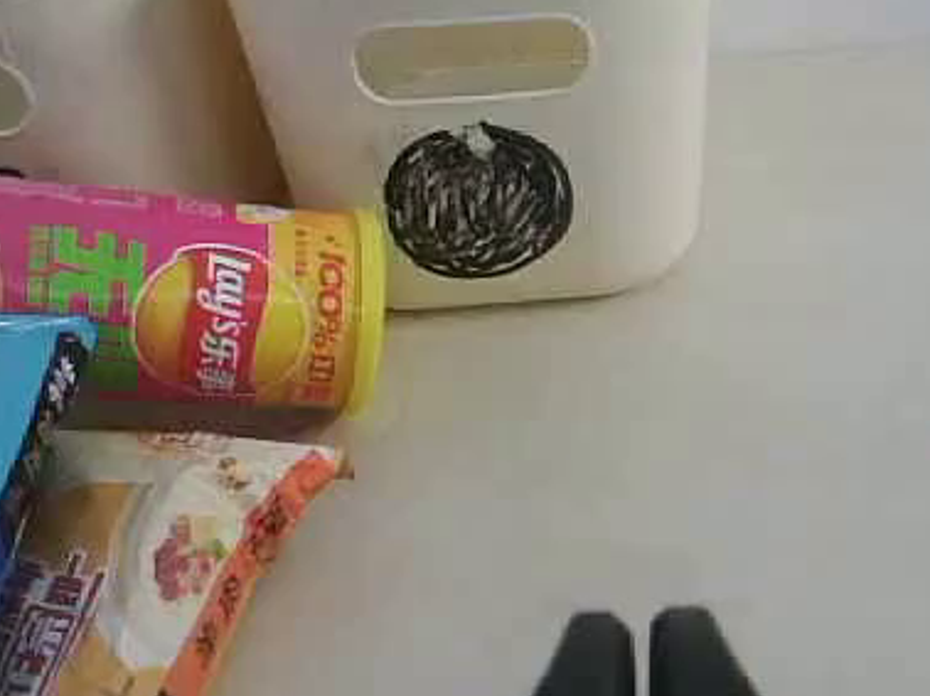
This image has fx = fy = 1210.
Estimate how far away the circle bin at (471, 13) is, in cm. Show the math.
True size ≈ 15.7 cm
Edge pixels: (254, 70), (704, 70)
Size in pixels = 704 - 254 = 450 px
Distance from the camera = focal length * true size / size in pixels = 1210 * 15.7 / 450 = 42.2 cm
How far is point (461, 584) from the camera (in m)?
0.359
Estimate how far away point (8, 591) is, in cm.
29.4
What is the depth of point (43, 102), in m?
0.398
